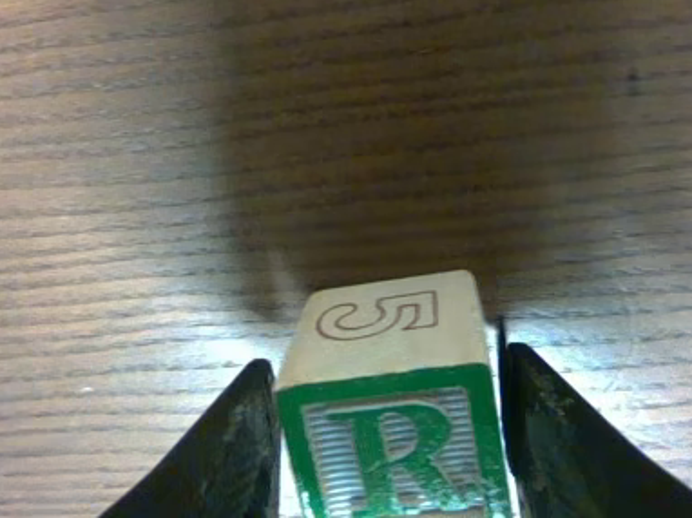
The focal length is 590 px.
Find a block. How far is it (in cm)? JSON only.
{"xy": [386, 402], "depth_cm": 8.0}
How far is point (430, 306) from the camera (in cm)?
9.5
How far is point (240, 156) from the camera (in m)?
0.104
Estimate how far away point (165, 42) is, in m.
0.100
